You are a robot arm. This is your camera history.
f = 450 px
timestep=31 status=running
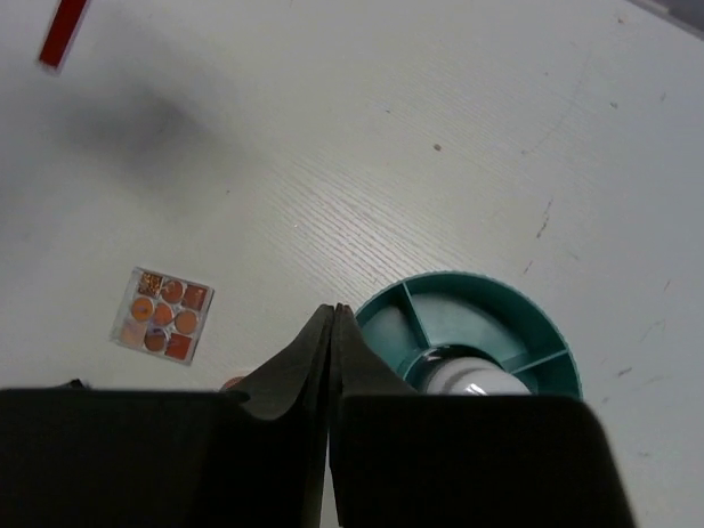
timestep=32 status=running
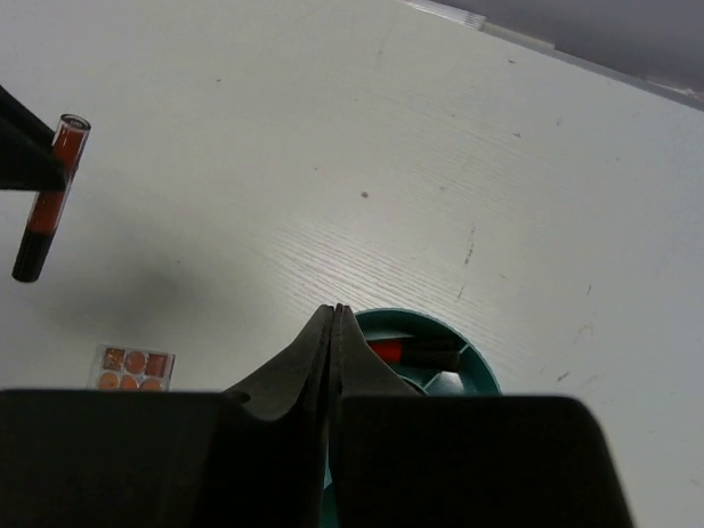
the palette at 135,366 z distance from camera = 39.7 cm.
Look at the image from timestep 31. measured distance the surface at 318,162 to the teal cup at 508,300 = 20.2 cm.
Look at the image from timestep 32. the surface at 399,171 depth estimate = 42.9 cm.
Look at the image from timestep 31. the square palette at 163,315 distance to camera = 37.2 cm.
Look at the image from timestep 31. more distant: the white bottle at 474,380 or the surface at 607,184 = The surface at 607,184.
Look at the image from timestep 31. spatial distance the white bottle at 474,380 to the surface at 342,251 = 21.7 cm.
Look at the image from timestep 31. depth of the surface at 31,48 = 43.9 cm.
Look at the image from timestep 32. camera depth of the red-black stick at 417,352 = 28.9 cm.
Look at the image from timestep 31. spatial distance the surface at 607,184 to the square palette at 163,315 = 38.7 cm.
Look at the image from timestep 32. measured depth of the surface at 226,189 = 44.0 cm.
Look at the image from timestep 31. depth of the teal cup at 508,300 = 28.4 cm.
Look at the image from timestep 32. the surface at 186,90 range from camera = 47.8 cm.
